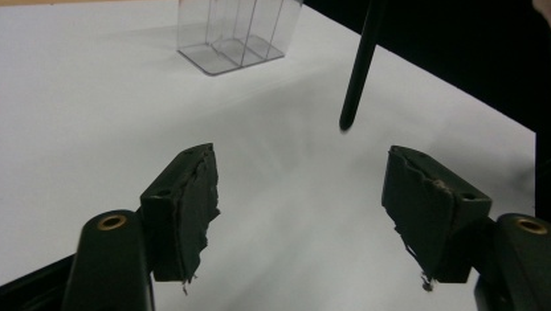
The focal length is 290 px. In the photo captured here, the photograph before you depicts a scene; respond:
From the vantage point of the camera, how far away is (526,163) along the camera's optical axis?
348mm

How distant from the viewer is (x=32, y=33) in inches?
10.14

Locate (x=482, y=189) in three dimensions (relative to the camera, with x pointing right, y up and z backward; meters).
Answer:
(0.204, -0.034, -0.282)

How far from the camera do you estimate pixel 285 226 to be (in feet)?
0.617

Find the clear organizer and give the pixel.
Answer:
[235, 31]

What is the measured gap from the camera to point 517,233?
6.0 cm

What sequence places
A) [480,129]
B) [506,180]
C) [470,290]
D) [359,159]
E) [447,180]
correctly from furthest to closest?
[480,129] > [506,180] > [359,159] > [470,290] > [447,180]

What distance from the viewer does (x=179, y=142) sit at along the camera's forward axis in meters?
0.215

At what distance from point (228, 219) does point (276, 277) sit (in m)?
0.045

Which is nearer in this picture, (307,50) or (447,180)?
(447,180)

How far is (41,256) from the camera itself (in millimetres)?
137

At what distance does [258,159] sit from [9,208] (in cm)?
14.9

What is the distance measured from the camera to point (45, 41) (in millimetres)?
256

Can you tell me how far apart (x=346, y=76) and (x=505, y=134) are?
233 millimetres

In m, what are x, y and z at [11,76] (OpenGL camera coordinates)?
(-0.199, 0.060, -0.214)

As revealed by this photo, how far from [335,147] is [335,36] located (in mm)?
288

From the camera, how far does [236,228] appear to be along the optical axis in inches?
6.97

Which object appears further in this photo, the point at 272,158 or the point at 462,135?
the point at 462,135
